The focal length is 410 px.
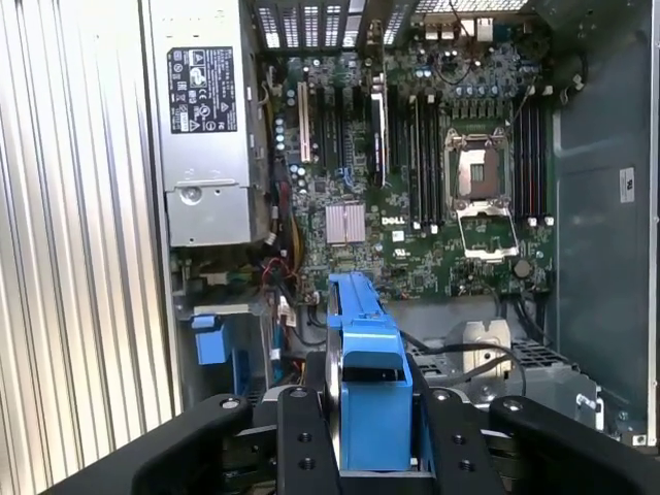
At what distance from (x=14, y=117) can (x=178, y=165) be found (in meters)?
0.306

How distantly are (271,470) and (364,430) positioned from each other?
1.08 inches

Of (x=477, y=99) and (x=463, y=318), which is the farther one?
(x=463, y=318)

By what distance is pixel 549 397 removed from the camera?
41.1 cm

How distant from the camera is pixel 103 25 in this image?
464 millimetres

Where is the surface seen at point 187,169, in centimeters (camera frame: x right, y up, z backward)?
(-11.1, 6.4, -31.3)

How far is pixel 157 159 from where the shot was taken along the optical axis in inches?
12.15

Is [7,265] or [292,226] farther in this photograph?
[7,265]

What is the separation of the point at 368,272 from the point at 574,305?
23.3 centimetres

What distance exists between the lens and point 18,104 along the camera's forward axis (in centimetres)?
46.3

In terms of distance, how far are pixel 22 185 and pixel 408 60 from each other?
0.468 metres

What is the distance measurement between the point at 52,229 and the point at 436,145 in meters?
0.461

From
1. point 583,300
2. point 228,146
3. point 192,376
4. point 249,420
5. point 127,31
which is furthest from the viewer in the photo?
point 127,31

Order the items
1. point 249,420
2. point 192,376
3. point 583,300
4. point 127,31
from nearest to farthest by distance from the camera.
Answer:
1. point 249,420
2. point 192,376
3. point 583,300
4. point 127,31

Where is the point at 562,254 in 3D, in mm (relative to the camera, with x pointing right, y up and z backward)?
(270, -2, -472)

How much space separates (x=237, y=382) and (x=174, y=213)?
0.554 ft

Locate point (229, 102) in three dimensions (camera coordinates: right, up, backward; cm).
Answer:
(-7.8, 11.5, -31.1)

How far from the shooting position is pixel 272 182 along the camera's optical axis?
43.9 centimetres

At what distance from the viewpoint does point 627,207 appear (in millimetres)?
366

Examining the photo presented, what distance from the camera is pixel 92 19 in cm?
46.2

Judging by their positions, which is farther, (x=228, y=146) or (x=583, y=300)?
(x=583, y=300)

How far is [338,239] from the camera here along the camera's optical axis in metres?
0.464

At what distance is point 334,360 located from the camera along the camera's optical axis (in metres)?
0.130
